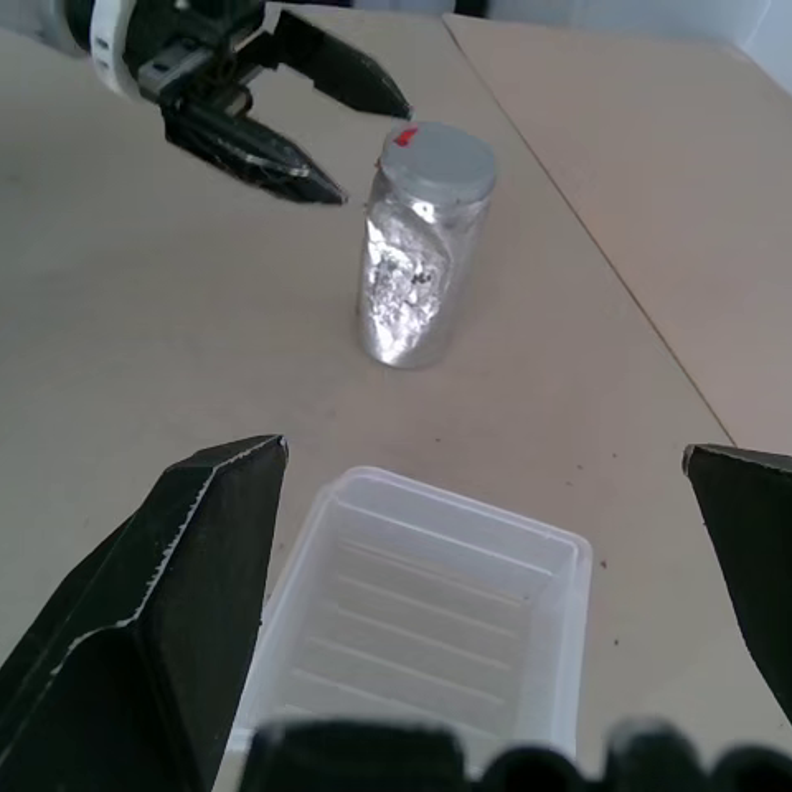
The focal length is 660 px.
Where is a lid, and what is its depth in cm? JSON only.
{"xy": [438, 164], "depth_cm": 27.0}
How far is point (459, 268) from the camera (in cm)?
30.3
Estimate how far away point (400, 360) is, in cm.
34.3
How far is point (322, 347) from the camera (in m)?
0.346
